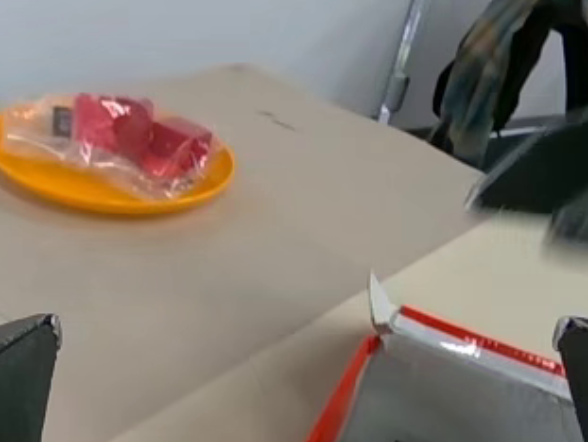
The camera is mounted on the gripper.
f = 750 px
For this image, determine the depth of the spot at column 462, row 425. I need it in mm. 303
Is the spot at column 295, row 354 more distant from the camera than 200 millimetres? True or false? True
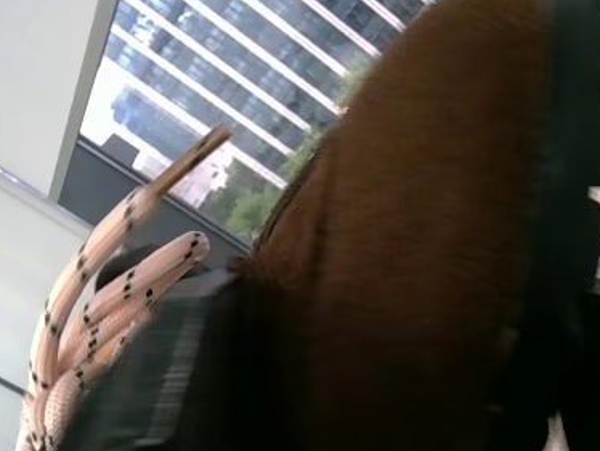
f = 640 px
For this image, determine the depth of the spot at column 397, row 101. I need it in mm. 83
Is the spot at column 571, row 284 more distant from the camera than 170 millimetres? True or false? False
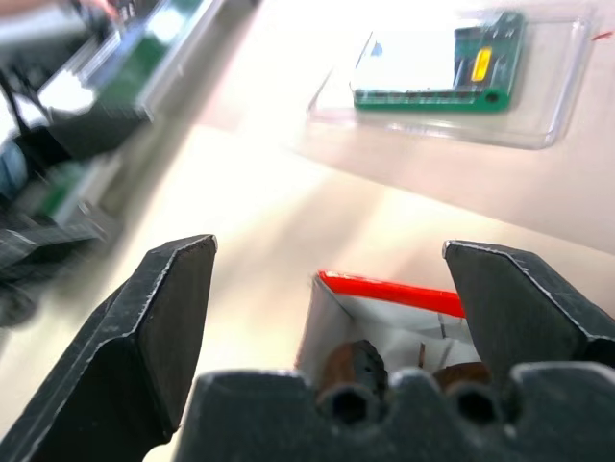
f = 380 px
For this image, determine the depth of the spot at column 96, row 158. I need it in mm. 189
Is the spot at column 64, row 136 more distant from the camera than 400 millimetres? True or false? False
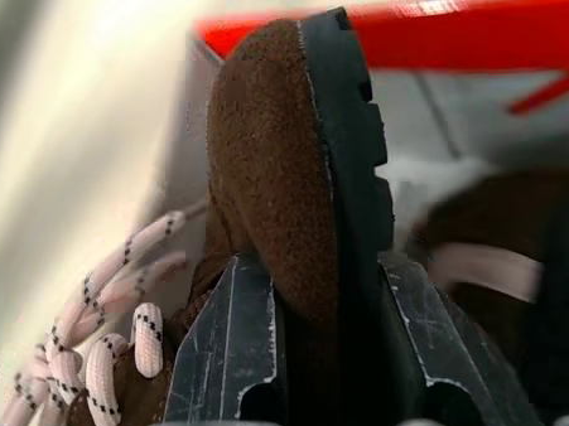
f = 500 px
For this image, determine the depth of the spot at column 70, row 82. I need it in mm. 356
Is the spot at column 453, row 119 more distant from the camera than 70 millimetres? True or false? True
